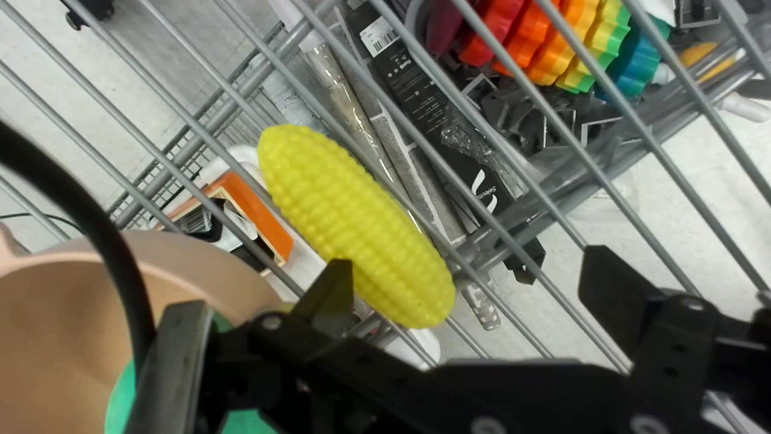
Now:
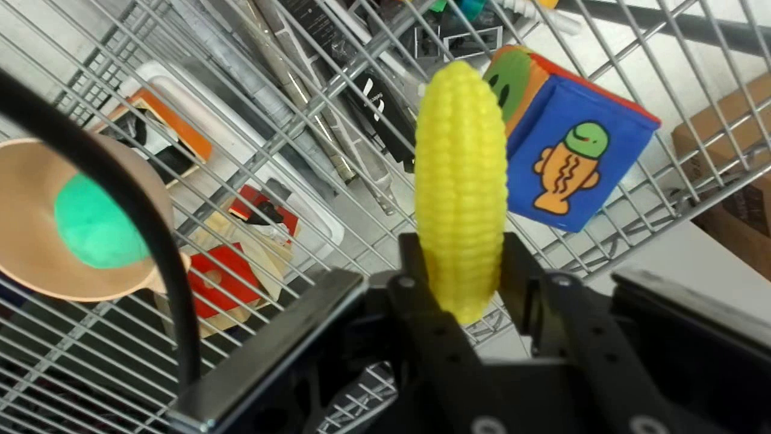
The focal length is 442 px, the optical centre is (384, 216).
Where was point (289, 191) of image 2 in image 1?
hidden
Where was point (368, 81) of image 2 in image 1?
[480, 172]
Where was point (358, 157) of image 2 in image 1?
[455, 258]
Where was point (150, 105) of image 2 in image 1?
[231, 195]
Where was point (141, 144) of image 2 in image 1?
[214, 241]
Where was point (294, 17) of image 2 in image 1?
[394, 101]
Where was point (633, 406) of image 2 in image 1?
on the gripper
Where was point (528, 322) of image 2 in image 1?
on the gripper
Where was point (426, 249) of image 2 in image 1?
moved
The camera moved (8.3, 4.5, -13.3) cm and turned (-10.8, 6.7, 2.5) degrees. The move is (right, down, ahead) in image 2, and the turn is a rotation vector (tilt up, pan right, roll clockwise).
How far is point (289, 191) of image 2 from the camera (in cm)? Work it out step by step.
In image 1: hidden, so can't triangulate
Depth by eye ≈ 78.0 cm
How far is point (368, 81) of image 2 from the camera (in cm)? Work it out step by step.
In image 1: (480, 172)
Lens distortion: small
With the camera's turn undone = (480, 172) rotated by (10.8, -6.7, -2.5) degrees = (426, 84)
Shift in x = 426 − 368 = 58 px
Pixels from centre = 426 − 384 = 42 px
Depth = (focal length × move right − pixels from centre × move ahead) / shift = (442 × 8.3 − 42 × (-13.3)) / 58 = (3668.6 − (-558.6)) / 58 = 4227.2 / 58 = 72.9 cm
